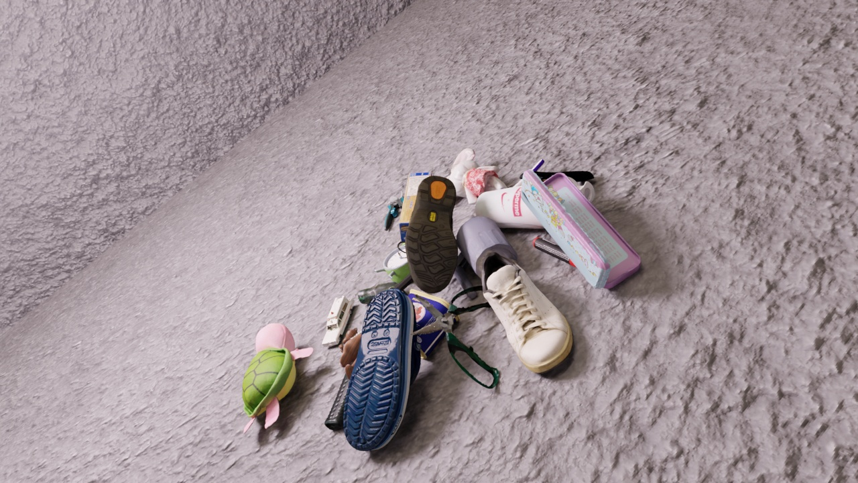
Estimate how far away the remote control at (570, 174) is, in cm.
112.3
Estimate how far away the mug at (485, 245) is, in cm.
110.1
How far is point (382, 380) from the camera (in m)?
0.92
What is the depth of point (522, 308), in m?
0.89
